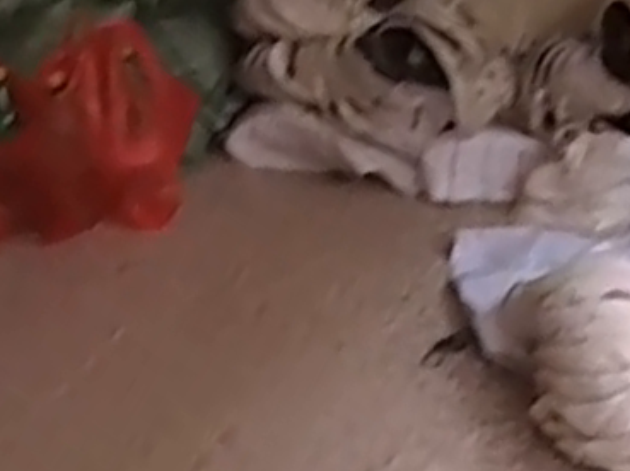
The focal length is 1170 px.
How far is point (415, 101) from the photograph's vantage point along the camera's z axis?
6.401 feet

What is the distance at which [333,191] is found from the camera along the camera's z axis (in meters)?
1.812

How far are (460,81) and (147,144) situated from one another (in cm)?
53.7

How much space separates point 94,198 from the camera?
1675mm

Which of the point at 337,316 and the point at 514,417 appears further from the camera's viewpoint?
the point at 337,316

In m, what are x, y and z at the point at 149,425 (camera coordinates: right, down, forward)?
(-0.196, 0.225, 1.371)

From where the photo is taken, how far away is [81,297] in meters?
1.579

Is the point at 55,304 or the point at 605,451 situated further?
the point at 55,304

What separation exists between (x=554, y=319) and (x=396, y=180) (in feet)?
1.866

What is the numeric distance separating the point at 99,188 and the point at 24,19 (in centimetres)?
31.8

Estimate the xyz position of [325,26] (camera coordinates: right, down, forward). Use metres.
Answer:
(0.017, -0.339, 1.906)

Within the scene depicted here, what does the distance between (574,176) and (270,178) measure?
47.0 centimetres

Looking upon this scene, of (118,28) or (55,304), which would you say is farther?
(118,28)

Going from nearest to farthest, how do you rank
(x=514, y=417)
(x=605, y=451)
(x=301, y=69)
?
(x=605, y=451), (x=514, y=417), (x=301, y=69)

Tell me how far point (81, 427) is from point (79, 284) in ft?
0.938

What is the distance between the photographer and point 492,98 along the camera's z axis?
2.031 meters

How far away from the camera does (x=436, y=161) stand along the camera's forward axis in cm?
180.4

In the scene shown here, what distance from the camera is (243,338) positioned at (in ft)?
4.960

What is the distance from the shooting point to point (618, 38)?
1886 mm

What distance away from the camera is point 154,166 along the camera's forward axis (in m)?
1.730

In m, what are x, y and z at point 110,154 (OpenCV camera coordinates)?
(-0.293, -0.115, 1.676)

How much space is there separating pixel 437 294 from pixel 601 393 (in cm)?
41.5

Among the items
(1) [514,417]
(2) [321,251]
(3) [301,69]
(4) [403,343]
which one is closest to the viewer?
(1) [514,417]
